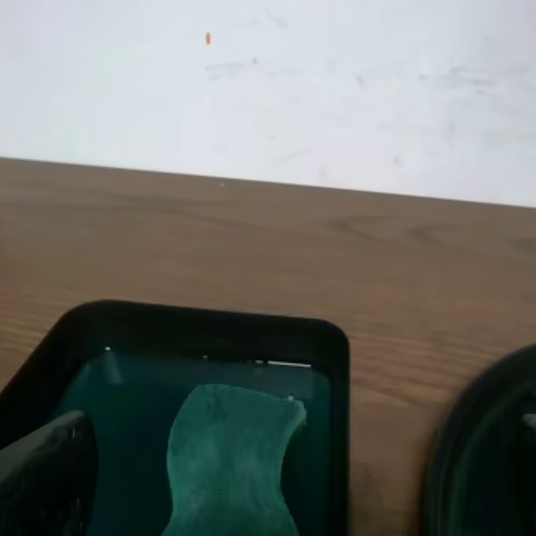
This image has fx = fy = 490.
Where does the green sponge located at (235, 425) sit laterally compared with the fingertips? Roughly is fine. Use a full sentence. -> To line the gripper up with the green sponge located at (235, 425), it needs to move 4cm to the left.
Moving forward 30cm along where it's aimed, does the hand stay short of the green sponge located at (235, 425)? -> No.
